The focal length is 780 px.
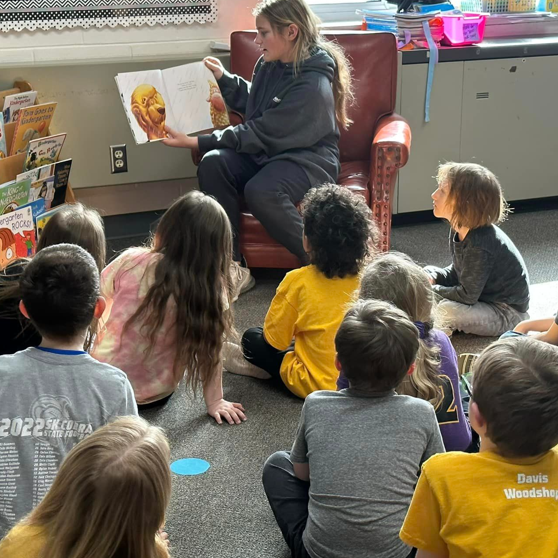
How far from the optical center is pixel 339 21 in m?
4.33

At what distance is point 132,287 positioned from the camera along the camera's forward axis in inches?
85.9

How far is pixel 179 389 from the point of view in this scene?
2.52 meters

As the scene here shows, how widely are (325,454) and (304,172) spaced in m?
1.86

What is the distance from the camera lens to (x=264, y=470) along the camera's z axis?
1794mm

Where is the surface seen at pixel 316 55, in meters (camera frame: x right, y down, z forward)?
(0.15, -0.92, 3.19)

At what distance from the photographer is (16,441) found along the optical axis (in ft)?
4.70

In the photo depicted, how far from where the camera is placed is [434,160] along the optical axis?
396 cm

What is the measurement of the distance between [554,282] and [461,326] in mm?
730

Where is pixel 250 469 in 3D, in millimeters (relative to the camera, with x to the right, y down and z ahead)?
(-76, 511, 2084)

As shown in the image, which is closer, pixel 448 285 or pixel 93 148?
pixel 448 285

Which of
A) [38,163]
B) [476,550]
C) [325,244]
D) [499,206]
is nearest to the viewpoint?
[476,550]

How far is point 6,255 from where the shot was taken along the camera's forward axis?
2985 mm

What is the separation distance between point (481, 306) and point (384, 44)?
55.6 inches

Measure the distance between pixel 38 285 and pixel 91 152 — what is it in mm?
2290

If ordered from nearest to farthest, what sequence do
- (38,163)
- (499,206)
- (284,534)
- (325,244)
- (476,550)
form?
1. (476,550)
2. (284,534)
3. (325,244)
4. (499,206)
5. (38,163)

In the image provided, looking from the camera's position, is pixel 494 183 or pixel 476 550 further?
pixel 494 183

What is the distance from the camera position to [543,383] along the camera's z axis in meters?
1.19

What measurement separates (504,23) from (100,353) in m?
3.14

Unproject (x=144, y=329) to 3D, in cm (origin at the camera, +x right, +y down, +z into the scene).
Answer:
(-38, 14, 218)

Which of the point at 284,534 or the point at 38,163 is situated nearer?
the point at 284,534

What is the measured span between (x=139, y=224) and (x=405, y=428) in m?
2.71

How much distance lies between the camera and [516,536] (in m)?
1.17
